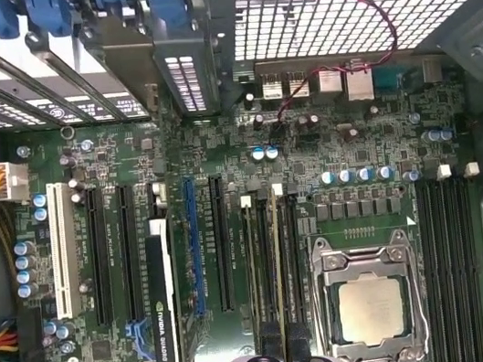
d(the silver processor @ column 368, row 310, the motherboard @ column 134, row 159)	18.8 cm
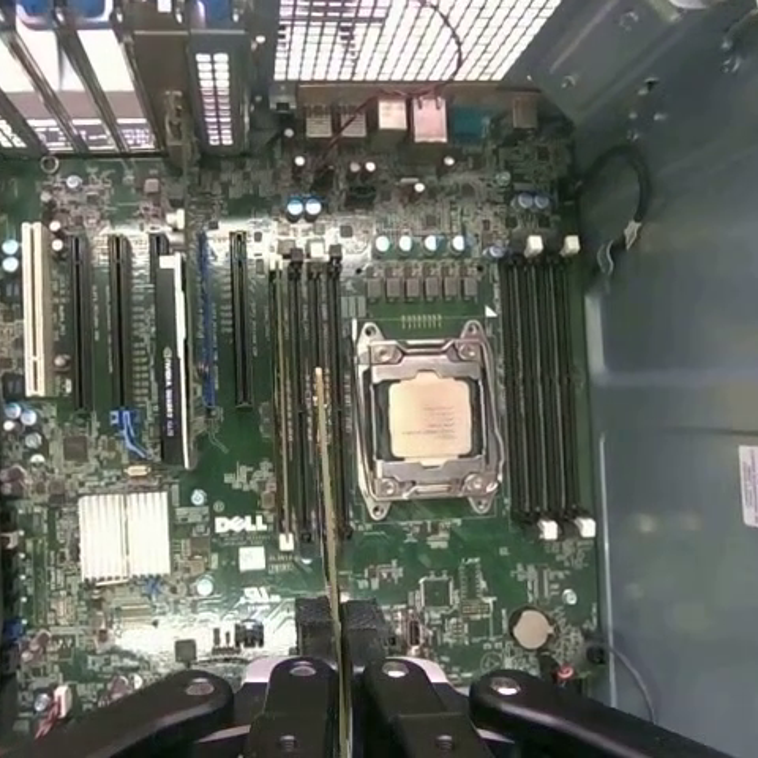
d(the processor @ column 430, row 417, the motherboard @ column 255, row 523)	10.6 cm
